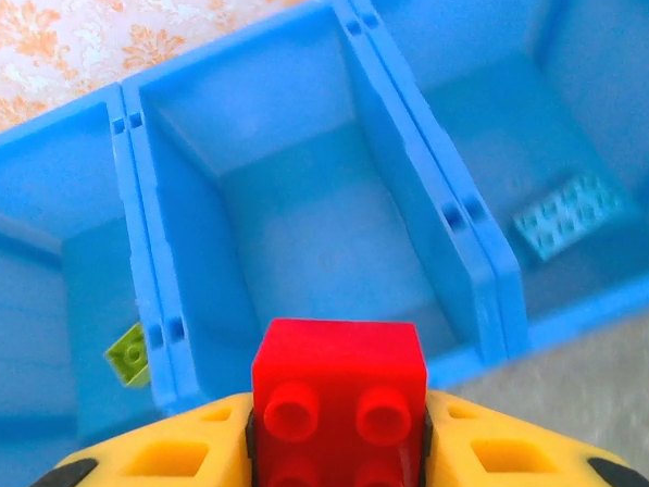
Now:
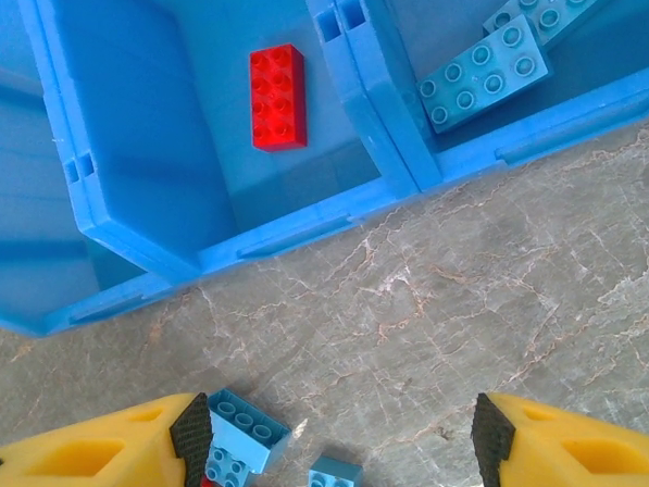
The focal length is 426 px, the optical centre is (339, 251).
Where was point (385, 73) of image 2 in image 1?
[513, 260]
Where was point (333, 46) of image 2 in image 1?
[462, 237]
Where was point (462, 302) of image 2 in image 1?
hidden
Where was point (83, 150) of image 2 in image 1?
[171, 314]
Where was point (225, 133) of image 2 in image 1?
[269, 299]
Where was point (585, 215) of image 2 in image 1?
[635, 385]
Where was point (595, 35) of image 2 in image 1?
[607, 235]
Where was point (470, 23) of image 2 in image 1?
[504, 218]
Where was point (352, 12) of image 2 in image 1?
[473, 210]
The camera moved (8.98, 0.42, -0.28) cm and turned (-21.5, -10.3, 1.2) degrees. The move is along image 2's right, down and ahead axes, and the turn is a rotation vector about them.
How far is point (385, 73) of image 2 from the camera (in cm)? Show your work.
In image 1: (513, 260)
Lens distortion: small
Corrected for the turn = (513, 260) rotated by (21.5, 10.3, -1.2) degrees = (627, 80)
Parallax in x = 627 - 385 = 242 px
Pixels from centre = 627 - 339 = 288 px
Depth = (focal length × move right - pixels from centre × move ahead) / parallax = (426 × 8.98 - 288 × (-0.28)) / 242 = (3825.48 - (-80.64)) / 242 = 3906.12 / 242 = 16.1 cm
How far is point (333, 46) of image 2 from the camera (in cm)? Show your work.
In image 1: (462, 237)
Lens distortion: small
Corrected for the turn = (462, 237) rotated by (21.5, 10.3, -1.2) degrees = (566, 54)
Parallax in x = 566 - 333 = 233 px
Pixels from centre = 566 - 339 = 227 px
Depth = (focal length × move right - pixels from centre × move ahead) / parallax = (426 × 8.98 - 227 × (-0.28)) / 233 = (3825.48 - (-63.56)) / 233 = 3889.04 / 233 = 16.7 cm
